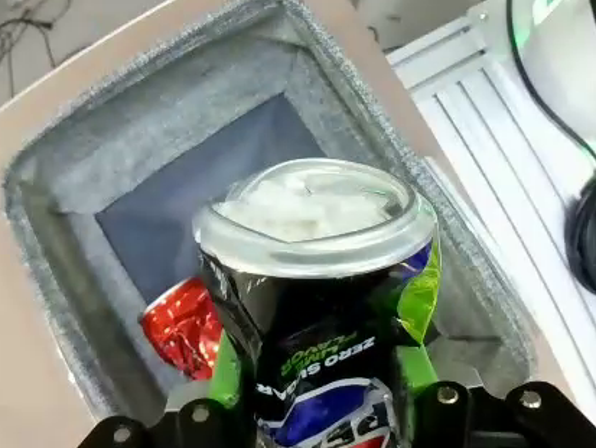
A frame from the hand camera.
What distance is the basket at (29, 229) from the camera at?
Roughly 29.2 cm.

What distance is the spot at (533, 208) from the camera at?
Roughly 48.8 cm.

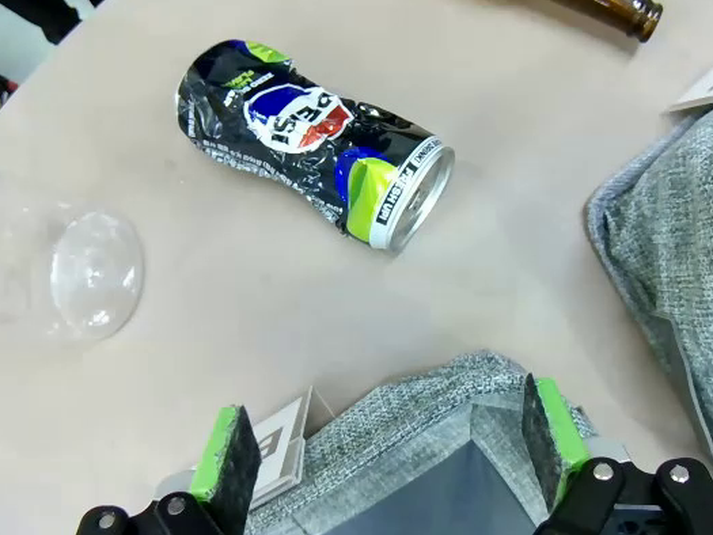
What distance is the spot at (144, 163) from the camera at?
Roughly 27.5 cm.

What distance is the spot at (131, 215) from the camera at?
Roughly 27.3 cm.

